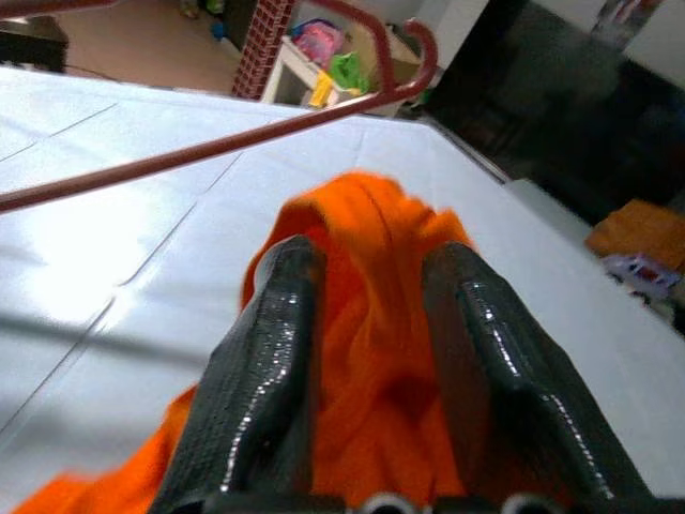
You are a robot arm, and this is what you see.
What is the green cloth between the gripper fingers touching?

The cloth there is orange, not green.

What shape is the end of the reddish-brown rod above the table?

Curved, like a hook.

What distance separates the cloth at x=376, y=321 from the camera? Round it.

0.11 m from the camera.

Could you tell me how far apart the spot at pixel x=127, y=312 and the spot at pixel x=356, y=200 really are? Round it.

Around 0.18 m.

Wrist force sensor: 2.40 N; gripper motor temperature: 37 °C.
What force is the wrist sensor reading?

2.40 N

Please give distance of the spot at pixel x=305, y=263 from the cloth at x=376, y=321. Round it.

Around 0.03 m.

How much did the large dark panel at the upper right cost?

I can't tell its price from a photo.

